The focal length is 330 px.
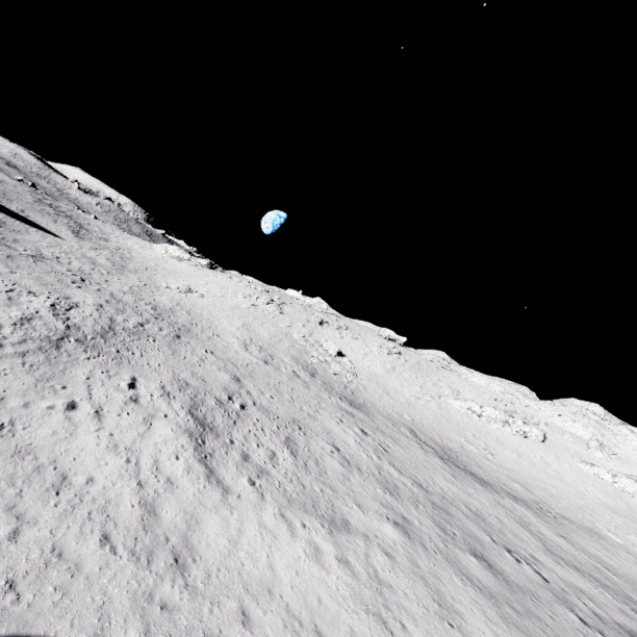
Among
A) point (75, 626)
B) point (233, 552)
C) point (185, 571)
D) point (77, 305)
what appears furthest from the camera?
point (77, 305)

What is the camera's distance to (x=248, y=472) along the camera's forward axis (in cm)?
1417

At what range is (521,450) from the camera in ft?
132

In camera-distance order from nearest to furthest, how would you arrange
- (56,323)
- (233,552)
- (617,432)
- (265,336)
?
1. (233,552)
2. (56,323)
3. (265,336)
4. (617,432)

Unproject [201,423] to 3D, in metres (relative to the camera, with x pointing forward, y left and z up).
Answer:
(16.09, 5.70, -5.10)

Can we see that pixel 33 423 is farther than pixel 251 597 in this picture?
Yes

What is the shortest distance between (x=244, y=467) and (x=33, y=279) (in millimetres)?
20102

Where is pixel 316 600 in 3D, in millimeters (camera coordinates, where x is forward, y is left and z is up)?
(9637, 50, -8187)

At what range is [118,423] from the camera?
1327 cm

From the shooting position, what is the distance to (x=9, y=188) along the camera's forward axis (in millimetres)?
46612

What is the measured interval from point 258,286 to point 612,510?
5564cm

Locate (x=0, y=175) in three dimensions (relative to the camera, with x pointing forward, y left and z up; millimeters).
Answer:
(54612, 52708, 23648)

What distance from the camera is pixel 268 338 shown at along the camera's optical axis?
134 feet

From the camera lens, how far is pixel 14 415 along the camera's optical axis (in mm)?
11111

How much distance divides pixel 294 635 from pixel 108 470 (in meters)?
7.39

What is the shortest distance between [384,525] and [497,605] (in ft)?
15.0

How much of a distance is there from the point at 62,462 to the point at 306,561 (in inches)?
330

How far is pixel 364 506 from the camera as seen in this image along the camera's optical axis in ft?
50.3

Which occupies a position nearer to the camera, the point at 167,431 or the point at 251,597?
the point at 251,597

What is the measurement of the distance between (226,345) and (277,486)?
737 inches

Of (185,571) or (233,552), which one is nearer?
(185,571)

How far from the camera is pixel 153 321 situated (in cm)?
2692

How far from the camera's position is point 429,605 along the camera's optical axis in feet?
36.0
